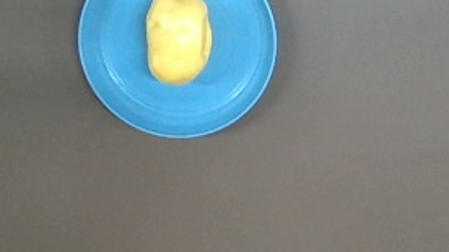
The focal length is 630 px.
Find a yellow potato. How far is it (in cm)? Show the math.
Pixel: (179, 34)
Edges: (147, 36), (210, 36)
Size in pixels = 210 − 147 = 63 px
Physical size ≈ 6.1 cm
Depth = focal length × physical size ÷ size in pixels = 630 × 6.1 ÷ 63 = 61.0 cm
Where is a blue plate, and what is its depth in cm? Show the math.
Pixel: (200, 108)
Edges: (78, 40), (275, 40)
Size in pixels = 275 − 78 = 197 px
Physical size ≈ 19.9 cm
Depth = focal length × physical size ÷ size in pixels = 630 × 19.9 ÷ 197 = 63.6 cm
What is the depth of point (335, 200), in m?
0.69
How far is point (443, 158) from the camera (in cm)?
68.3
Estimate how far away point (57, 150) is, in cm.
68.0
